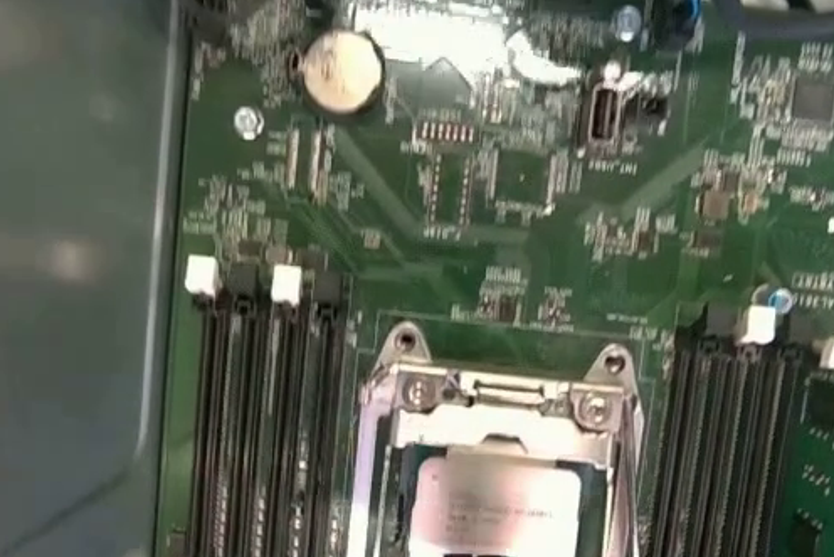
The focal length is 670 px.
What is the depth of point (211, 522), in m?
0.18
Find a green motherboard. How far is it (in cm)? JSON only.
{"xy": [475, 201], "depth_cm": 17.7}
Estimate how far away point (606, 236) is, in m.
0.18
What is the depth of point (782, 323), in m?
0.17
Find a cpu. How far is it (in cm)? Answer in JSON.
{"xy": [498, 503], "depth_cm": 17.6}
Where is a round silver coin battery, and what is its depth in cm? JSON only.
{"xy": [338, 71], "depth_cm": 16.8}
